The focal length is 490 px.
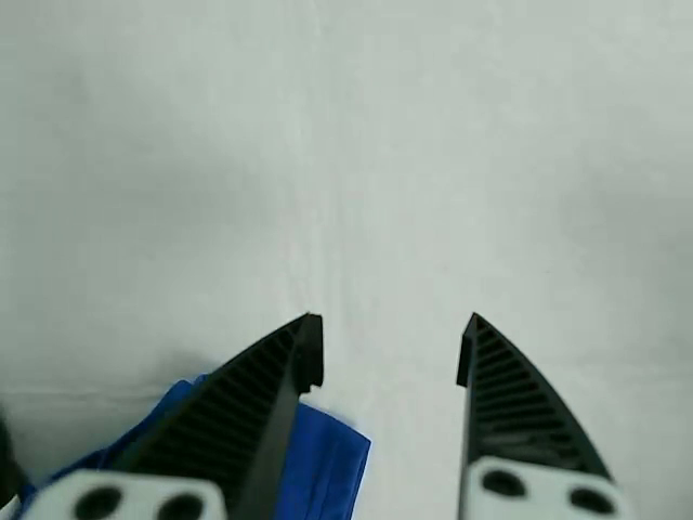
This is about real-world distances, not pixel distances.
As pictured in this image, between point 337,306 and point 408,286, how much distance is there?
3.3 centimetres

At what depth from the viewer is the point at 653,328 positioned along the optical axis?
0.677ft

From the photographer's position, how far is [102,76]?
22.0 centimetres

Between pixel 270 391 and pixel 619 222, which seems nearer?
pixel 270 391

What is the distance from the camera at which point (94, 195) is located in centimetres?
22.8

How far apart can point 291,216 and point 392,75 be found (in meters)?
0.073

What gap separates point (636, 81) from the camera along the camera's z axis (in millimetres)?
195

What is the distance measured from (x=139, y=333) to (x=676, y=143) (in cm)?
24.8

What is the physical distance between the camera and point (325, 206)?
0.706 feet

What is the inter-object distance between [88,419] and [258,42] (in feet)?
0.647

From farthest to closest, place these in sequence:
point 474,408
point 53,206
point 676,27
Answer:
point 53,206 → point 676,27 → point 474,408

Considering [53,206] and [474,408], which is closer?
[474,408]

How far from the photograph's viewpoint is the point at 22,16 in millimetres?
221

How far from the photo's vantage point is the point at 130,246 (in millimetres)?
229

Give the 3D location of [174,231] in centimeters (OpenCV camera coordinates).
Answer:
(-7.8, -1.3, 22.5)

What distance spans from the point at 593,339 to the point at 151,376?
203mm

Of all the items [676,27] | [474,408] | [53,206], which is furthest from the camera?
[53,206]

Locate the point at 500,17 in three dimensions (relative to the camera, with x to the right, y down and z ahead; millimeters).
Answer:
(62, -97, 197)

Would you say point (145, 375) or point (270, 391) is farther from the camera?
point (145, 375)

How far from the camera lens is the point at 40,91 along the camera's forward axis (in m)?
0.225

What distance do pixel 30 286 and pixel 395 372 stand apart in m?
0.180

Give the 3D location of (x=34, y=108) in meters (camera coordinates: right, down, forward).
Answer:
(-0.143, -0.069, 0.226)

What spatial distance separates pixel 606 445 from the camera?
0.215 metres
